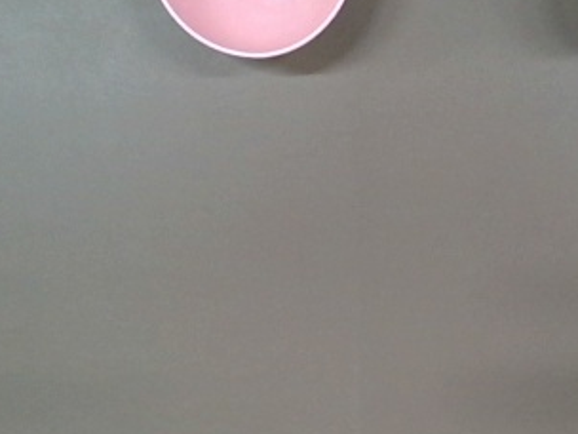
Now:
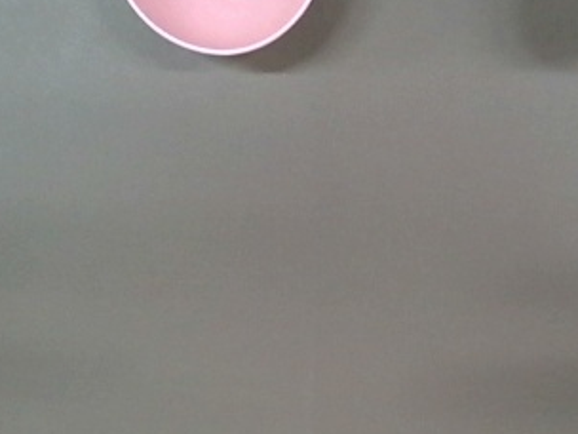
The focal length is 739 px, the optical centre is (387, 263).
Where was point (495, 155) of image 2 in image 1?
[529, 143]
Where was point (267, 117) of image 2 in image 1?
[304, 117]
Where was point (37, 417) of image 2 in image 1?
[91, 422]
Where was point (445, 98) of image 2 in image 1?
[478, 89]
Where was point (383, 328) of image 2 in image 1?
[425, 320]
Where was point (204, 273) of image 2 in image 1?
[248, 273]
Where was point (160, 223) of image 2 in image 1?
[204, 226]
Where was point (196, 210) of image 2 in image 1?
[239, 212]
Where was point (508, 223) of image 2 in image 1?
[545, 210]
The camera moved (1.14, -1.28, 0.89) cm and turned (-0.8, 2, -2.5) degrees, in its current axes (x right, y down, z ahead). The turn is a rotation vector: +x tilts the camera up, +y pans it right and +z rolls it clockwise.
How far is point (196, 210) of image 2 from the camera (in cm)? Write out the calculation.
Same point in image 1: (239, 212)
Lens distortion: small
Without the rotation = (239, 212) rotated by (0.8, -2, 2.5) degrees = (214, 194)
Parallax in x = 214 - 196 = 18 px
Pixels from centre = 214 - 387 = -173 px
Depth = (focal length × move right - pixels from centre × move ahead) / parallax = (739 × 1.14 - (-173) × 0.89) / 18 = (842.46 - (-153.97)) / 18 = 996.43 / 18 = 55.4 cm
